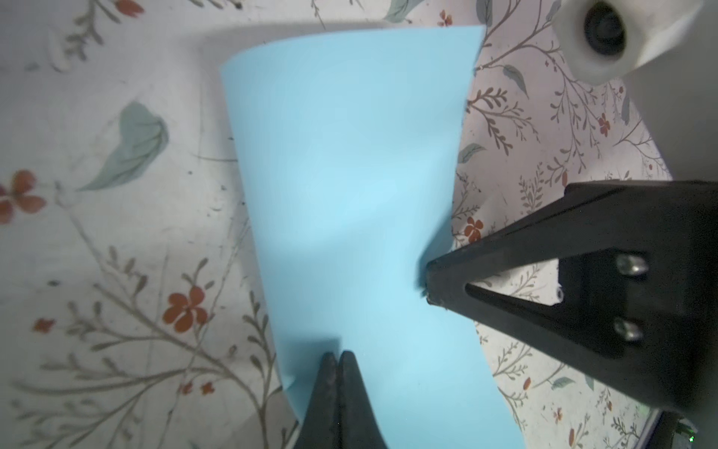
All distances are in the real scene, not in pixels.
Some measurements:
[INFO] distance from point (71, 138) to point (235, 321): 0.067 m
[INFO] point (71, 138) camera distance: 0.068 m
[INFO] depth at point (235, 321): 0.085 m
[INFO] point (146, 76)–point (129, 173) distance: 0.028 m
